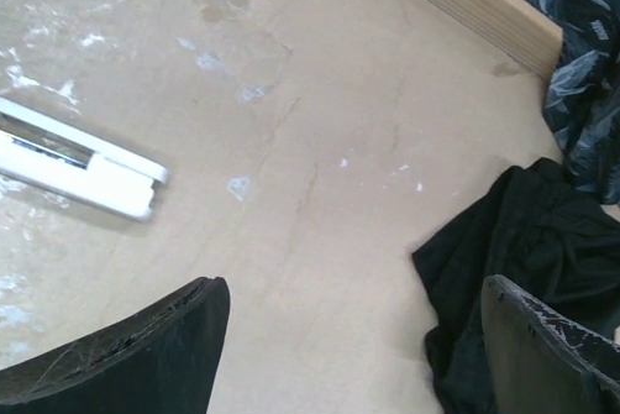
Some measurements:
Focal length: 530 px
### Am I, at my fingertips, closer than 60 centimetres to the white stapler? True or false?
true

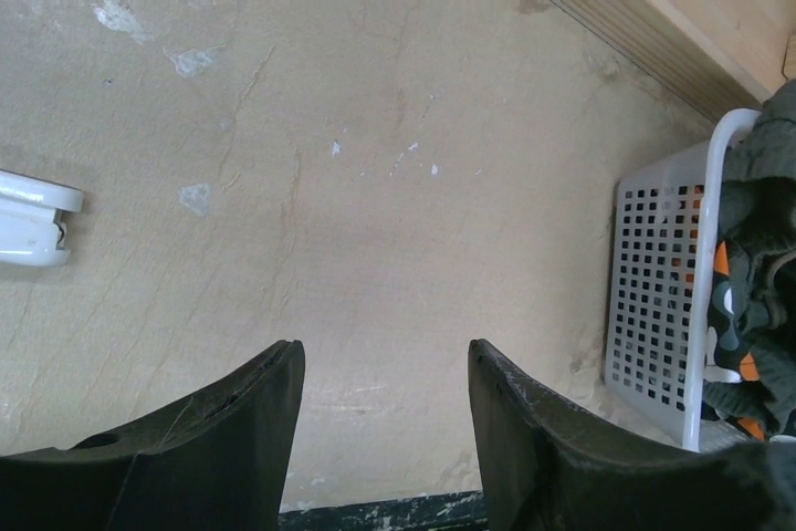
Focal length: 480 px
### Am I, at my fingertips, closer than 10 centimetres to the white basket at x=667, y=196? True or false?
false

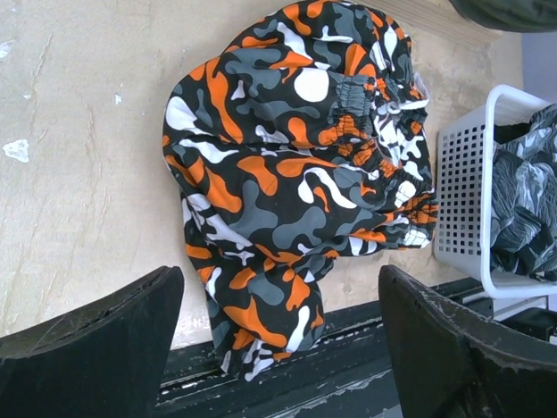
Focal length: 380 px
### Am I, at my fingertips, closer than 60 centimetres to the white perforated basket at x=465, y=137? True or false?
true

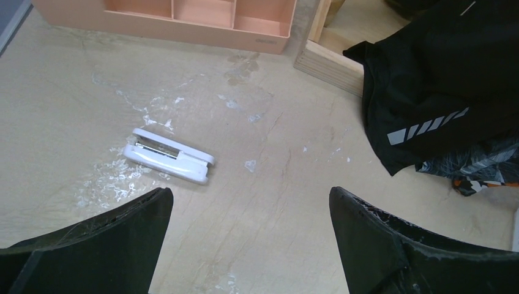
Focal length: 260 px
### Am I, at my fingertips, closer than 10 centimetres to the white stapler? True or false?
false

